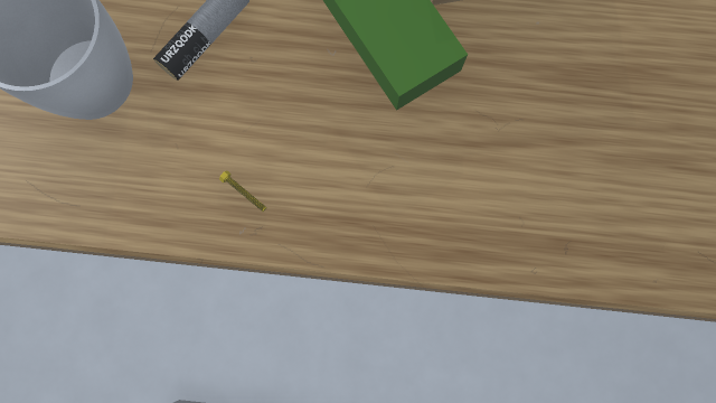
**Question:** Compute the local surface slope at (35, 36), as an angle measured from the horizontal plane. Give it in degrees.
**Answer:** ~81°

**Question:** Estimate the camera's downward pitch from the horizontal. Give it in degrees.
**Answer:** ~80°

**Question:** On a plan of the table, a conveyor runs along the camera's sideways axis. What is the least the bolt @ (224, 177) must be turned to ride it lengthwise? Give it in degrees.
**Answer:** ~40°

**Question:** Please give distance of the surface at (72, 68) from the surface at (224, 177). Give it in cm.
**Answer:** ~8 cm

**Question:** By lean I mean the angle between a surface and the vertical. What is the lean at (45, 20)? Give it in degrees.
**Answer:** ~8°

